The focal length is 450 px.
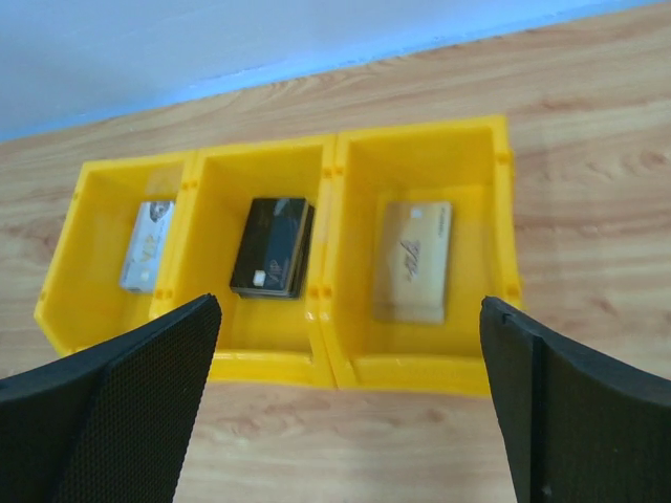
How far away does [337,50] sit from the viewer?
1.510 ft

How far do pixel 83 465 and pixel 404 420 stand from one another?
0.878 feet

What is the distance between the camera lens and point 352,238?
322 mm

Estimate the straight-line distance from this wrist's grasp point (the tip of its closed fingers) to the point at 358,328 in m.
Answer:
0.176

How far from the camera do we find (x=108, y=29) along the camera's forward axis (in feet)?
1.476

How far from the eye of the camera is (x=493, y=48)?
406 millimetres

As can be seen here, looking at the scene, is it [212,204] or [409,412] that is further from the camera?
[212,204]

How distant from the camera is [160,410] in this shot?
4.36 inches

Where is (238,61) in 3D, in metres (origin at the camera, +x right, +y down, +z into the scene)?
(-0.101, -0.201, 0.480)

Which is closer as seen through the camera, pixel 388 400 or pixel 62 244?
pixel 388 400

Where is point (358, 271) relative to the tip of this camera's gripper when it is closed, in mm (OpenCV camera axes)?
(12, -4, 177)

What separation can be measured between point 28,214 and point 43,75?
0.510ft

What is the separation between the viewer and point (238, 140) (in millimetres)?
471

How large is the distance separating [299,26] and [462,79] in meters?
0.166

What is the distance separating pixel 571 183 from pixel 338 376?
230 millimetres

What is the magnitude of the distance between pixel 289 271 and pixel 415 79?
0.221 m

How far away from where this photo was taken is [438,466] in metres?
0.301

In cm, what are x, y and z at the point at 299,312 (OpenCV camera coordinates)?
(-2.9, 5.0, 37.6)

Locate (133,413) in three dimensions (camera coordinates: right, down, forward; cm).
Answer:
(-4.3, 3.4, 9.8)

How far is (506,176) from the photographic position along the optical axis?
274 mm

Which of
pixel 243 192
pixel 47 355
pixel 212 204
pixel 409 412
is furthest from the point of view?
pixel 47 355

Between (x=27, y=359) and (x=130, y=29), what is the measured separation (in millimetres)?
338

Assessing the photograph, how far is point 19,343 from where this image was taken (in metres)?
0.472

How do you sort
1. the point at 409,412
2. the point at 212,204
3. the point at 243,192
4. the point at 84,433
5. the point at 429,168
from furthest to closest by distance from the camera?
the point at 243,192
the point at 212,204
the point at 429,168
the point at 409,412
the point at 84,433

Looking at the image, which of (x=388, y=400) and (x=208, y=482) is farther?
(x=208, y=482)

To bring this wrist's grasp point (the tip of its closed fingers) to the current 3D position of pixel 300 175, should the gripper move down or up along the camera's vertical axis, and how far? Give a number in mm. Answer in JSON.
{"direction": "up", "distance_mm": 80}

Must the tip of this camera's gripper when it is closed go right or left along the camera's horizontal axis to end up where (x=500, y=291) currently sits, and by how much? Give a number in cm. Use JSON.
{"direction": "right", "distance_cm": 9.1}
